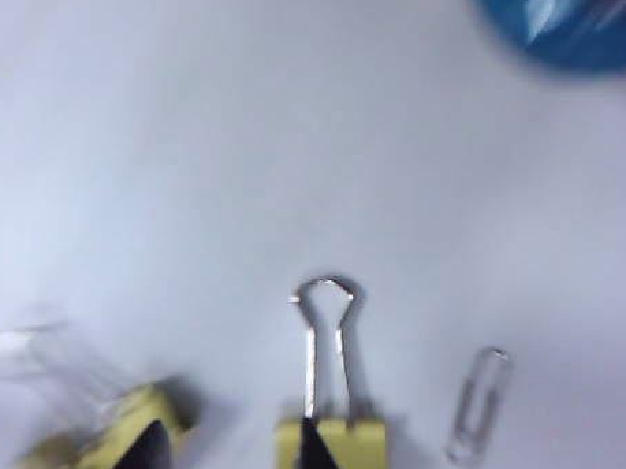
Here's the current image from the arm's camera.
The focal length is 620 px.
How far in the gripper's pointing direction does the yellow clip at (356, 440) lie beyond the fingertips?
3.1cm in the pointing direction.

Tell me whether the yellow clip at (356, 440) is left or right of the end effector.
Right, as far as I can tell.

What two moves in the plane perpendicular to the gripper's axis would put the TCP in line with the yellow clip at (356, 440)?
It's 2.2cm right and 4.4cm down.

